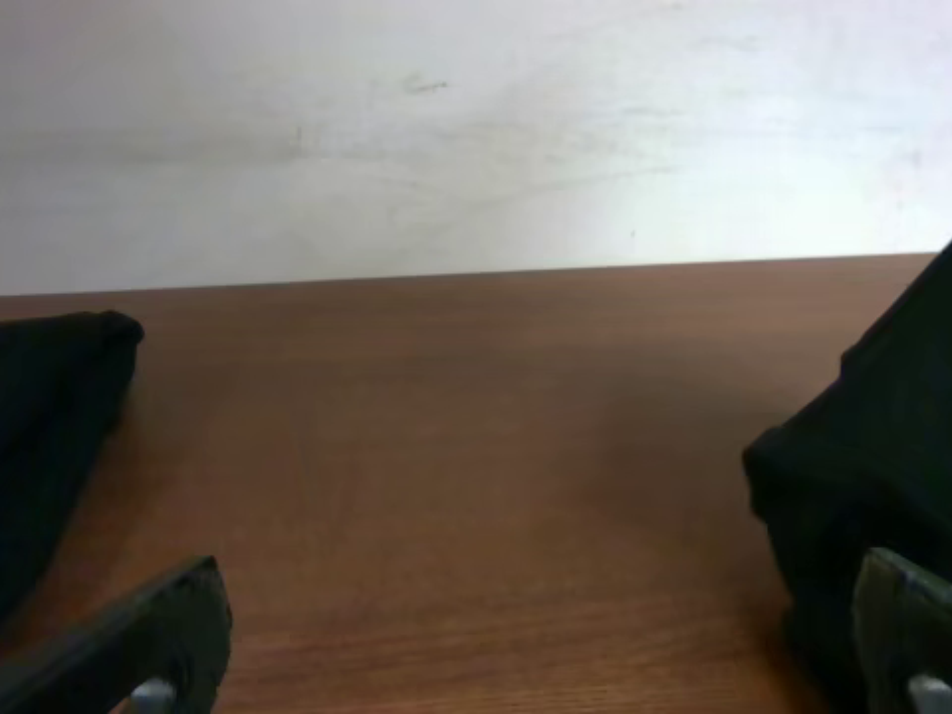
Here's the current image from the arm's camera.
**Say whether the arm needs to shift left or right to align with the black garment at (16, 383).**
Left

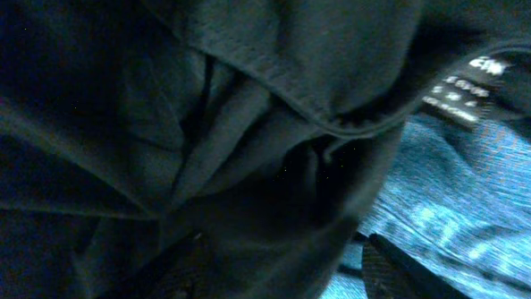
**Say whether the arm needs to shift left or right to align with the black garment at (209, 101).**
Left

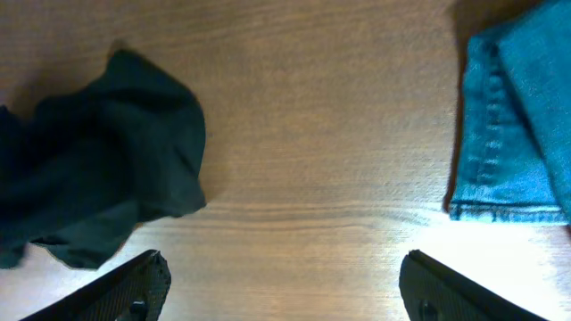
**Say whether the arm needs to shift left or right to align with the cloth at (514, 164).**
Right

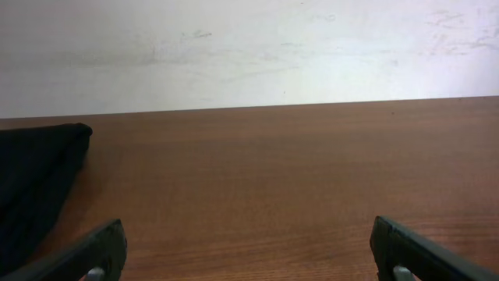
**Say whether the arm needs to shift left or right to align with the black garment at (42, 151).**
Left

